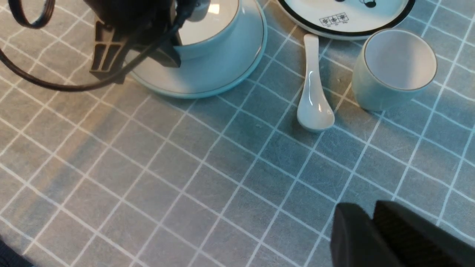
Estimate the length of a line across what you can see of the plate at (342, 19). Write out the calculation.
Physical size ≈ 13.5 cm
Edge pixels: (292, 20), (402, 20)
Size in the image = 402 − 292 = 110 px
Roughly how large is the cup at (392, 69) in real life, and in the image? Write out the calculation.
Physical size ≈ 7.7 cm
Edge pixels: (380, 31), (403, 102)
Size in the image = √((403 − 380)² + (102 − 31)²) = 75 px
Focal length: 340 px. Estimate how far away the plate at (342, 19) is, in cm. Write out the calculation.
Depth = focal length × physical size / size in the image = 340 × 13.5 / 110 = 41.7 cm
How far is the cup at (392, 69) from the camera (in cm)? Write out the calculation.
Depth = focal length × physical size / size in the image = 340 × 7.7 / 75 = 34.9 cm
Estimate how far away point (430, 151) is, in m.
0.379
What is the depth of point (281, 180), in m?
0.362
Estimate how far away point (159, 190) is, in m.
0.356
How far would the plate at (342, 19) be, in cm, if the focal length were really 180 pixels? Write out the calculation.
Depth = focal length × physical size / size in the image = 180 × 13.5 / 110 = 22.1 cm
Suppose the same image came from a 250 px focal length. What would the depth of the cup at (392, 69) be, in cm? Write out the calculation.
Depth = focal length × physical size / size in the image = 250 × 7.7 / 75 = 25.7 cm
